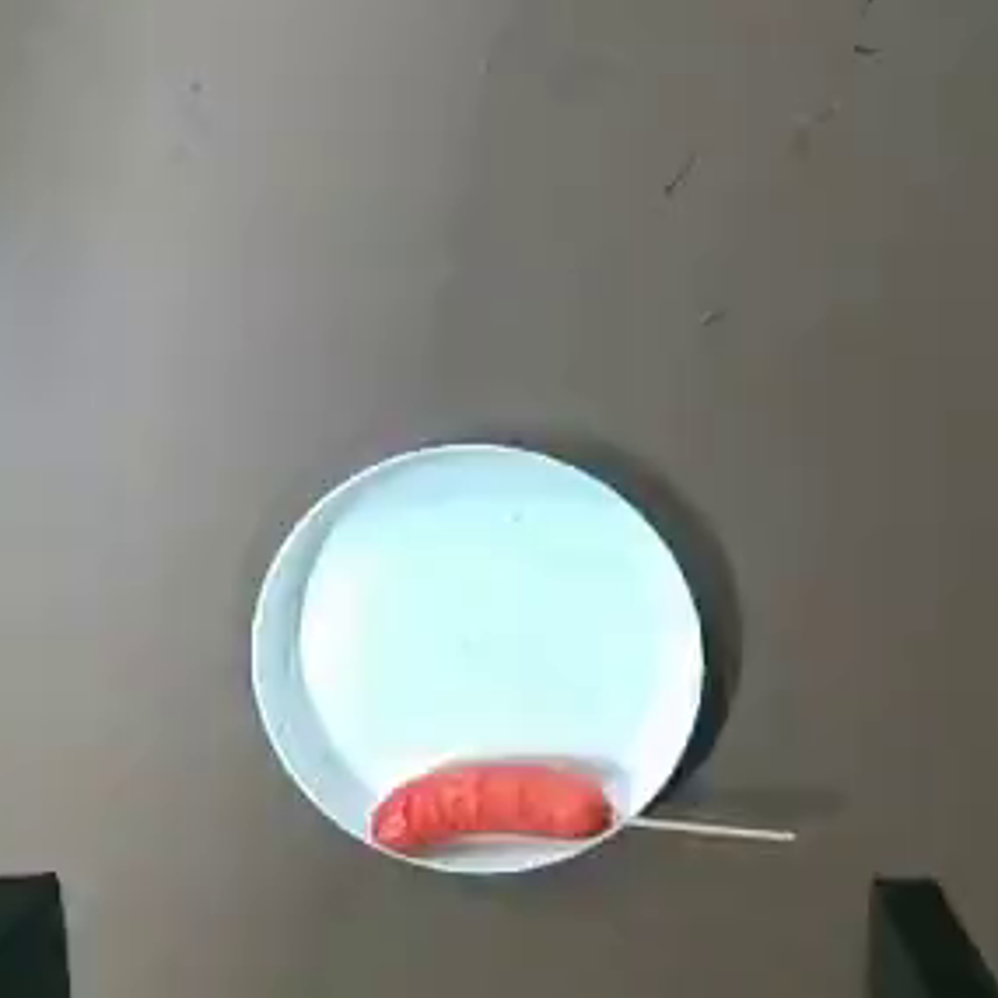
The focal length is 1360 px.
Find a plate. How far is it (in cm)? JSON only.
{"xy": [470, 604], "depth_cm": 56.1}
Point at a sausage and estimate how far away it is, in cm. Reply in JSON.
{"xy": [520, 796], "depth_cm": 55.2}
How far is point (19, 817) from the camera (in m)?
0.591
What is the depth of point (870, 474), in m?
0.547
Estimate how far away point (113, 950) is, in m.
0.600
